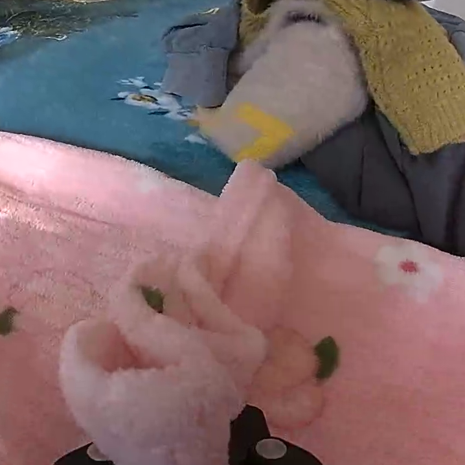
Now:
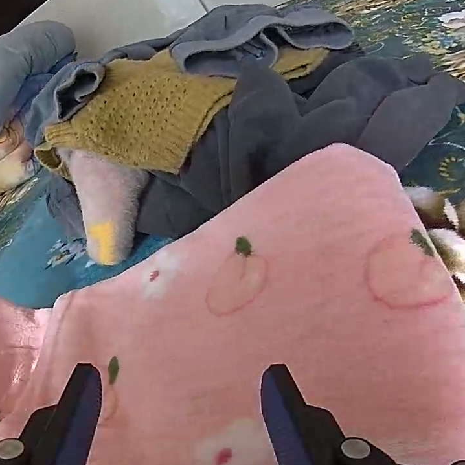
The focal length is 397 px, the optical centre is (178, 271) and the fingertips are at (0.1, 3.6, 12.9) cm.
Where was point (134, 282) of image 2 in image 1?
[369, 251]
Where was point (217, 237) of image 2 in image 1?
out of view
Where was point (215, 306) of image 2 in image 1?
out of view
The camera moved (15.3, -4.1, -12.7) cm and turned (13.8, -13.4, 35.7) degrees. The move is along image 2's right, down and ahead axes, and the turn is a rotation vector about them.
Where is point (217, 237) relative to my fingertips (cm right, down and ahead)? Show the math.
In image 1: out of view, so can't triangulate
Depth ≈ 24.3 cm
Right of the camera = (x − centre x) × depth ÷ focal length = (217 − 178) × 24.3 ÷ 397 = 2.4 cm
Down from the camera = (y − centre y) × depth ÷ focal length = (237 − 271) × 24.3 ÷ 397 = -2.1 cm
From the fingertips = (right, down, depth) − fingertips = (2.4, -2.1, 24.3) − (0.1, 3.6, 12.9) = (2.3, -5.7, 11.4) cm
Would closing now pinch that exact spot? no
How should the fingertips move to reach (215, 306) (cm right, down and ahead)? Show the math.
In image 1: out of view, so can't triangulate
Depth ≈ 21.3 cm
Right of the camera = (x − centre x) × depth ÷ focal length = (215 − 178) × 21.3 ÷ 397 = 2.0 cm
Down from the camera = (y − centre y) × depth ÷ focal length = (306 − 271) × 21.3 ÷ 397 = 1.9 cm
From the fingertips = (right, down, depth) − fingertips = (2.0, 1.9, 21.3) − (0.1, 3.6, 12.9) = (1.9, -1.7, 8.4) cm
Would closing now pinch that exact spot? no
